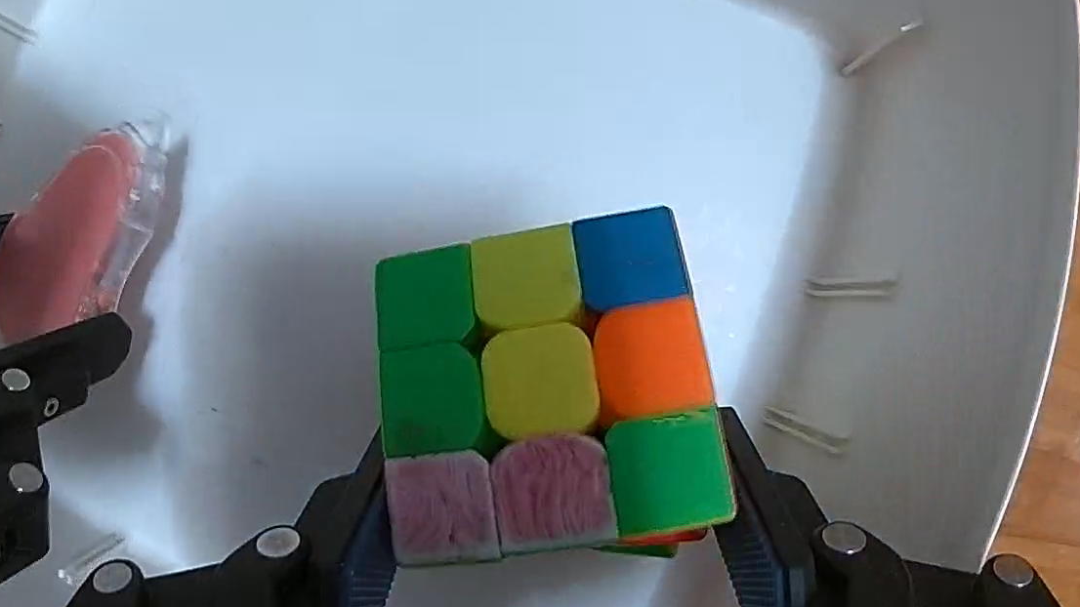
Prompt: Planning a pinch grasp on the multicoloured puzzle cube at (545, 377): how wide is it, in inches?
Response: About 2.1 in

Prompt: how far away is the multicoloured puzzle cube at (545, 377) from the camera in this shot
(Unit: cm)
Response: About 9.6 cm

